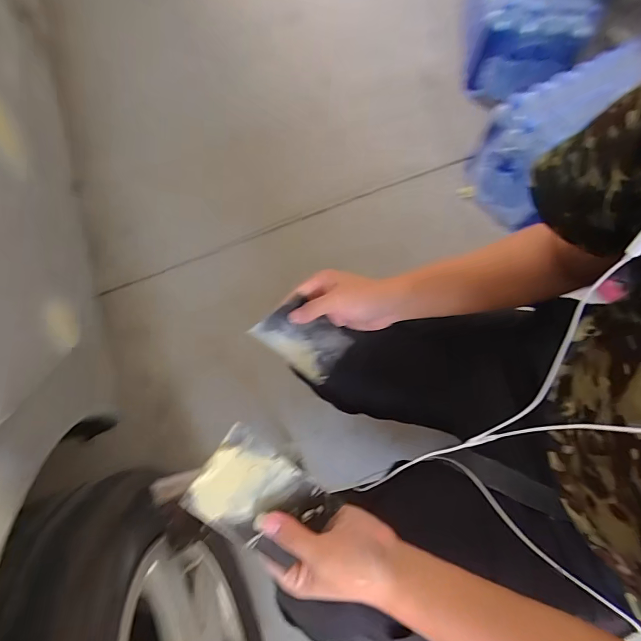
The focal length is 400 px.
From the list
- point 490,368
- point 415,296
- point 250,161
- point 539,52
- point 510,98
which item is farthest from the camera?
point 250,161

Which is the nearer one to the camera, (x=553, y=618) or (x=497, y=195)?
(x=553, y=618)

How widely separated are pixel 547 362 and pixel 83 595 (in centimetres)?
56.6

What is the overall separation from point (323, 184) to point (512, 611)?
4.515ft

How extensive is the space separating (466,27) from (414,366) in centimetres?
100.4

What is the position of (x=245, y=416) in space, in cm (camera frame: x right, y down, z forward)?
(-16.3, 21.1, 87.5)

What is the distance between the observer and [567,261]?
0.46m

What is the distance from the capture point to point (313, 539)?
334 mm

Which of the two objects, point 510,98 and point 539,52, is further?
point 539,52

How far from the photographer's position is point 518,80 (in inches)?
42.40

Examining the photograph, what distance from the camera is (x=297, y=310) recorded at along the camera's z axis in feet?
1.54

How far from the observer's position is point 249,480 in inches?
13.59

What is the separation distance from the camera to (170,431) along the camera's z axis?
829 millimetres

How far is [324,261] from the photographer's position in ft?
3.13

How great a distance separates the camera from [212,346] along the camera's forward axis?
34.74 inches

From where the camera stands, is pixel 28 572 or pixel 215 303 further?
pixel 215 303

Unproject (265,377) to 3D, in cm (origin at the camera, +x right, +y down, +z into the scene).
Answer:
(-12.2, 12.6, 88.7)

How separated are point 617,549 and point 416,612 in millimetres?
189

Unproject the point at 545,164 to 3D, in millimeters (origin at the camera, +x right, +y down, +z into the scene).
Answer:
(221, -154, 394)

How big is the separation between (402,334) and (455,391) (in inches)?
4.30

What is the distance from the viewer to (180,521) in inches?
20.09

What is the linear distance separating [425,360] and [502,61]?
3.068 feet

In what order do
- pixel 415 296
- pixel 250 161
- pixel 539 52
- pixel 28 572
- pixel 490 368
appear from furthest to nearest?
pixel 250 161
pixel 539 52
pixel 490 368
pixel 415 296
pixel 28 572
